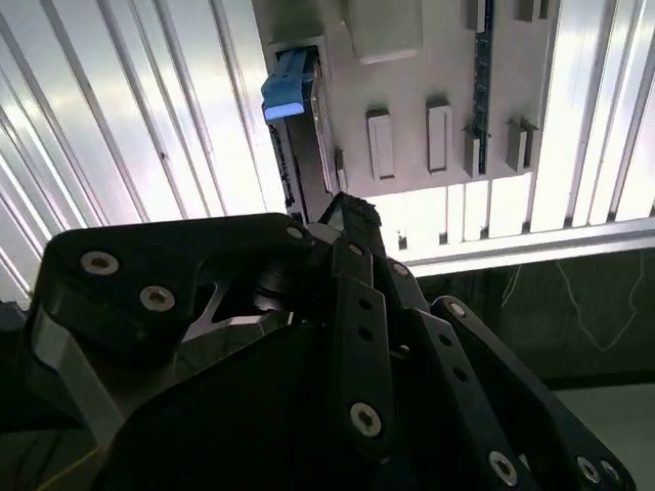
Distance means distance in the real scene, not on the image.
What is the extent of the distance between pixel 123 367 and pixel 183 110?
0.30 metres

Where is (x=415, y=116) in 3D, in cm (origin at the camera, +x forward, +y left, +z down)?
(32.4, -7.1, -10.2)

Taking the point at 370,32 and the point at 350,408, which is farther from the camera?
the point at 370,32

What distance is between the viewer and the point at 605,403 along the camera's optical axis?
5.682 ft

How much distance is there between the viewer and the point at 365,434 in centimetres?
6.1

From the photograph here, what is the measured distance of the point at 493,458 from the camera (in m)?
0.07

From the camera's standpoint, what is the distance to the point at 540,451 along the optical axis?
84mm

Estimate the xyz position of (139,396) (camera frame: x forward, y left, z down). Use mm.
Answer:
(66, 31, 25)

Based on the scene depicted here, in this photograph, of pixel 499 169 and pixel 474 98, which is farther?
pixel 499 169

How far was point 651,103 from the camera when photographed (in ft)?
1.07

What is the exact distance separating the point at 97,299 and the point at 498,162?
34.5cm

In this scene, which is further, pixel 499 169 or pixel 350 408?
pixel 499 169

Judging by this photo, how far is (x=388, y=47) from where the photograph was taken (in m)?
0.17

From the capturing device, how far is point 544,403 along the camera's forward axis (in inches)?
3.59

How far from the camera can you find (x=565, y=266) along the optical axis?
4.696ft

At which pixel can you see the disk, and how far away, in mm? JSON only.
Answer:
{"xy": [297, 123], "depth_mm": 179}

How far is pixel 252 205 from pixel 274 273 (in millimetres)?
279

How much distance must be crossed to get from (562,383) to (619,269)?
618mm
